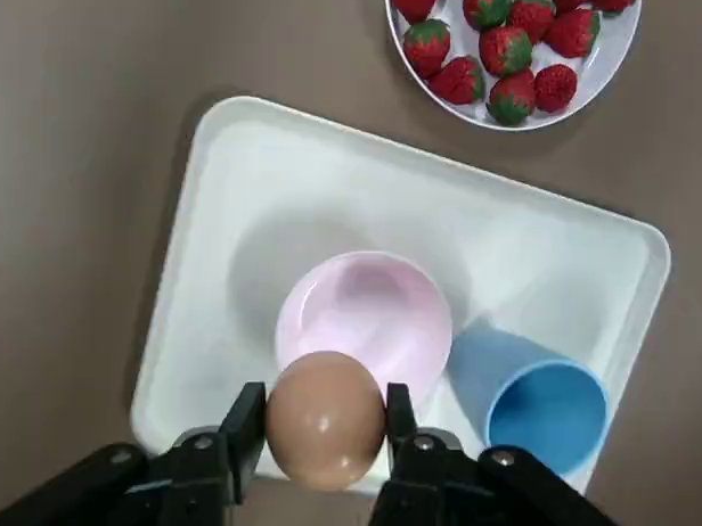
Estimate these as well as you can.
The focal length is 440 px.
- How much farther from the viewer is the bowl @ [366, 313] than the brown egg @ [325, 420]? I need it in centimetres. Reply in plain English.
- Roughly 20 centimeters farther from the camera.
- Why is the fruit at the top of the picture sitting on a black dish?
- The dish holding the fruit is actually white, not black.
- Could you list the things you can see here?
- I can see a brown egg between black gripper fingers, a pink bowl, a blue cup, a white tray and a white dish of strawberries on a brown surface.
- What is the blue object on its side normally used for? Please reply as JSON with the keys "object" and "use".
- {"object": "cup", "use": "holding drinks"}
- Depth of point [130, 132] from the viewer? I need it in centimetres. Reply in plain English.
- I'd say 30 centimeters.
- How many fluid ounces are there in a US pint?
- 16 fluid ounces
